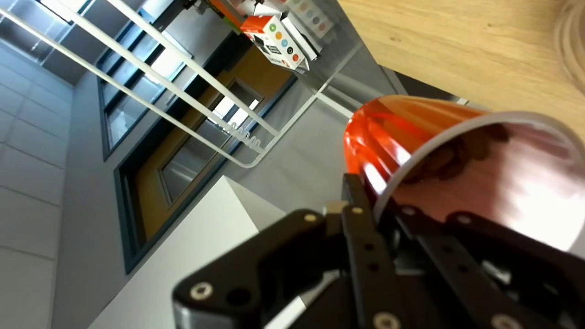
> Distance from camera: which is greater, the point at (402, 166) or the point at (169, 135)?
The point at (169, 135).
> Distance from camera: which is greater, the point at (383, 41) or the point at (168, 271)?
The point at (168, 271).
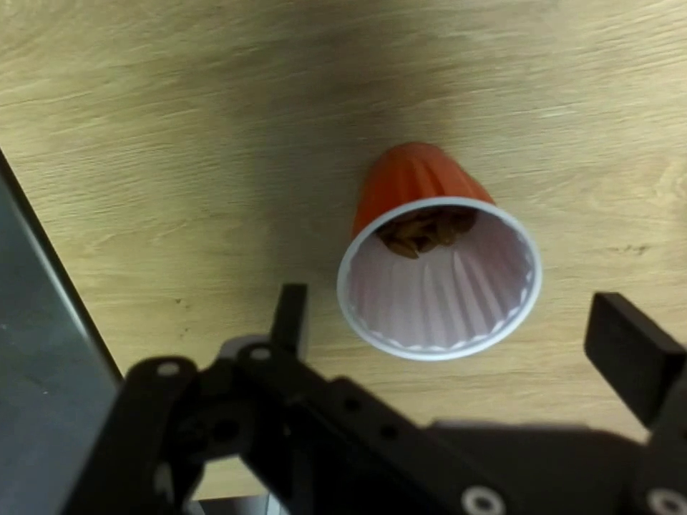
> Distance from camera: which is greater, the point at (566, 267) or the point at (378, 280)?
The point at (566, 267).
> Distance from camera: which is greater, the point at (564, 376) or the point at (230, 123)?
The point at (564, 376).
